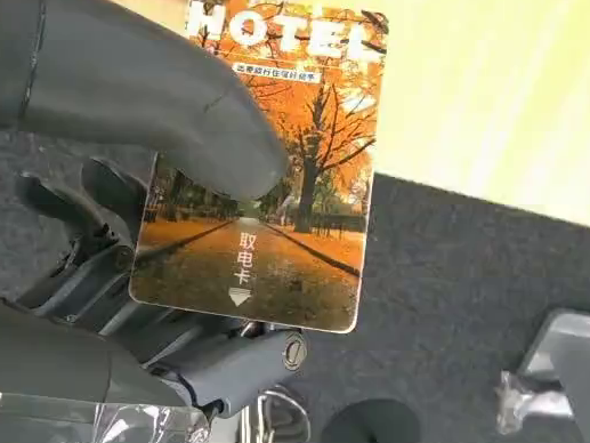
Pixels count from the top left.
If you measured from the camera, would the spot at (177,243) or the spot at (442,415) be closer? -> the spot at (177,243)
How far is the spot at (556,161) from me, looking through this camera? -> about 29.2cm
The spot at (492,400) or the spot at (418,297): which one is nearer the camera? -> the spot at (418,297)
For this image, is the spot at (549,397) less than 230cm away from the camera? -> yes
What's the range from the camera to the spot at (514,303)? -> about 119.1cm
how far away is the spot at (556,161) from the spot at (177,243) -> about 25.1cm
